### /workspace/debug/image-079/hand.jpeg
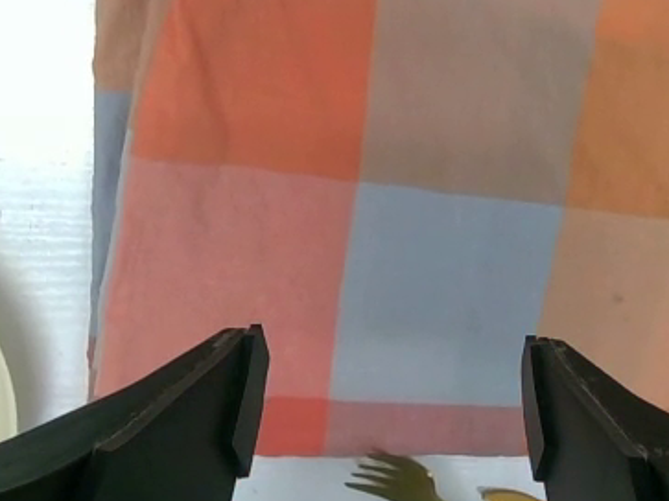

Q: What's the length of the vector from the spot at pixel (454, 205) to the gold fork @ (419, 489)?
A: 0.148 meters
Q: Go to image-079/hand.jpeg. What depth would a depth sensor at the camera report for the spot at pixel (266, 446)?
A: 0.345 meters
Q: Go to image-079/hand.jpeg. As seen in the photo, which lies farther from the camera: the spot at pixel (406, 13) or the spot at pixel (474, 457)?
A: the spot at pixel (474, 457)
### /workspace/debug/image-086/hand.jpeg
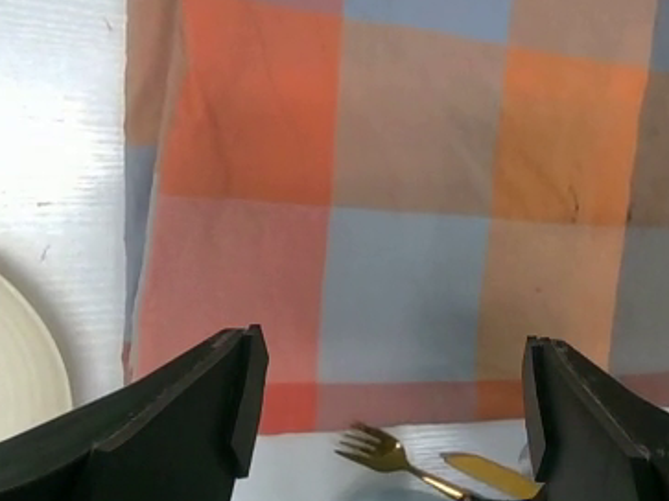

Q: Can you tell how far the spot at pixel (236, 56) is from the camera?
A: 0.386 meters
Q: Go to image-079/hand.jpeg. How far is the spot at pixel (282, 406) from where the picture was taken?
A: 0.342 meters
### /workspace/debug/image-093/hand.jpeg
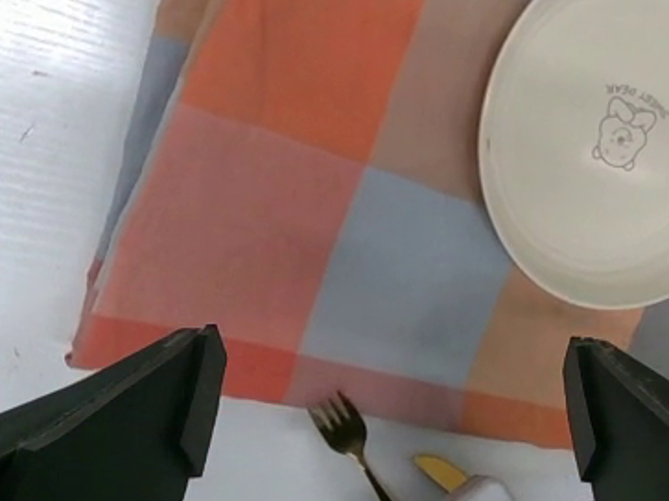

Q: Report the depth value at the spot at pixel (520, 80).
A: 0.366 meters
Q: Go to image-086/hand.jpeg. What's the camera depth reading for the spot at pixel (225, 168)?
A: 0.394 meters
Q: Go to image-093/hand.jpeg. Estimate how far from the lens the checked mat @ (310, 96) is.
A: 0.342 meters
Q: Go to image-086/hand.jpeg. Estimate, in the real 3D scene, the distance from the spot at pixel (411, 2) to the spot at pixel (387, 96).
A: 0.054 meters
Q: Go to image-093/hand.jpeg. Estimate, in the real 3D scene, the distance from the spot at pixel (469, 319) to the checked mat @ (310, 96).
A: 0.152 meters
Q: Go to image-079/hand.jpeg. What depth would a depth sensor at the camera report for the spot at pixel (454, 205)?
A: 0.332 meters
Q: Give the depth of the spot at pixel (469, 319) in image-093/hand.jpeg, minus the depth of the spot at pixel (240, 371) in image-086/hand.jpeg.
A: 0.254 meters
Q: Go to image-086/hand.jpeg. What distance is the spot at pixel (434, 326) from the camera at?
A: 0.442 meters
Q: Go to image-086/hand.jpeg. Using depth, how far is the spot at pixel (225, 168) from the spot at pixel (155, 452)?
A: 0.301 meters
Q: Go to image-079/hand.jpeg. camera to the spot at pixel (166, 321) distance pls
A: 0.321 meters
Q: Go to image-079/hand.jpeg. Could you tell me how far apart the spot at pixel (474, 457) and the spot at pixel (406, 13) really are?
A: 0.221 meters
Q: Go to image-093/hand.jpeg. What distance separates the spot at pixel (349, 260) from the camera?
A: 0.374 meters
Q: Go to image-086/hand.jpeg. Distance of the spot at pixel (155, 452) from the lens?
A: 0.103 meters
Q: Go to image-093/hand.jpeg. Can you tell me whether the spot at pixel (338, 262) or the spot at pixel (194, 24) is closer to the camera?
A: the spot at pixel (194, 24)
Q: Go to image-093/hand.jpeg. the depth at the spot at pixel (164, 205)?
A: 0.335 meters
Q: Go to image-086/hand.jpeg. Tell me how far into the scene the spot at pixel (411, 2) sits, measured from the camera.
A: 0.408 meters
